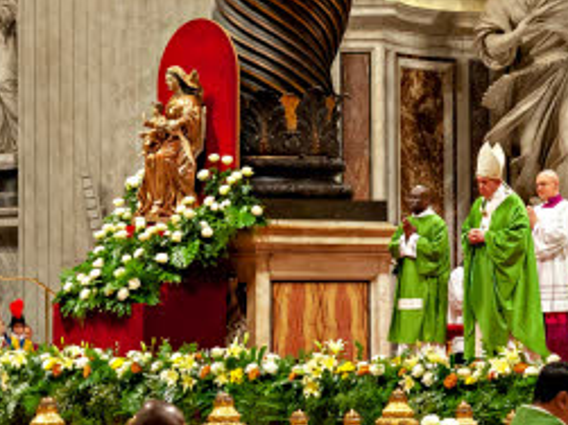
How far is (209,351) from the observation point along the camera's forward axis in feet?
86.0

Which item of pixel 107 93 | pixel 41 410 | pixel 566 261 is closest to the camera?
pixel 41 410

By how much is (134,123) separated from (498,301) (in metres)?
16.0

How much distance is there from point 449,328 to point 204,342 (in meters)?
5.03

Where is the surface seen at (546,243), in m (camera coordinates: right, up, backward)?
(1.55, -0.18, -30.32)

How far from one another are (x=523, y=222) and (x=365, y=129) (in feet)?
53.9

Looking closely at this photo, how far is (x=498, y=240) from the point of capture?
2881 cm

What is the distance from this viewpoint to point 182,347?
27361 mm

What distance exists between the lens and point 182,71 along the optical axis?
28559 mm

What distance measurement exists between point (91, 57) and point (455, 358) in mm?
19462

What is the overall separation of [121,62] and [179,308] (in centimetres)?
1665

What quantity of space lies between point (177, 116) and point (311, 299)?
1.25 m

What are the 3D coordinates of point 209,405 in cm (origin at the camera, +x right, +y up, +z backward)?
(-36, -93, -2469)

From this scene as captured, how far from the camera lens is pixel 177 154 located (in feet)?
93.8

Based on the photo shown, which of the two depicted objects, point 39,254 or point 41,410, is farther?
point 39,254

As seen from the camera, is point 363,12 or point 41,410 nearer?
point 41,410

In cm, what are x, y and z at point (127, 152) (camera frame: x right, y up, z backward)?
(-136, 52, -4500)

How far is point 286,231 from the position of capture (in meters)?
27.9

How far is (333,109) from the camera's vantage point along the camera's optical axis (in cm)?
2872

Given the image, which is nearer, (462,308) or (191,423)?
(191,423)

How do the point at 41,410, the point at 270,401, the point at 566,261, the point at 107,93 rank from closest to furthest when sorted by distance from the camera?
1. the point at 41,410
2. the point at 270,401
3. the point at 566,261
4. the point at 107,93

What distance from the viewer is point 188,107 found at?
28.4 metres

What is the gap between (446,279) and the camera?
3096cm
